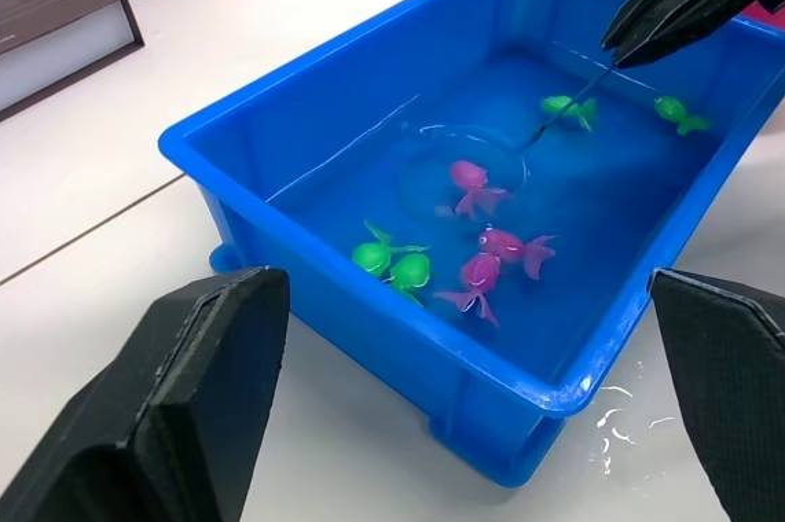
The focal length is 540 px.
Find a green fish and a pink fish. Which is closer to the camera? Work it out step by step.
Green fish: pixel (668, 106), depth ~ 33.0 cm
Pink fish: pixel (499, 243), depth ~ 27.3 cm
Comparison: 27.3 < 33.0
Answer: pink fish
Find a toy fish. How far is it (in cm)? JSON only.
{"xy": [479, 274], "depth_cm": 25.7}
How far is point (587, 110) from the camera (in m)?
0.351
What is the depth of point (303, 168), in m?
0.279
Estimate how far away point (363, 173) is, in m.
0.295
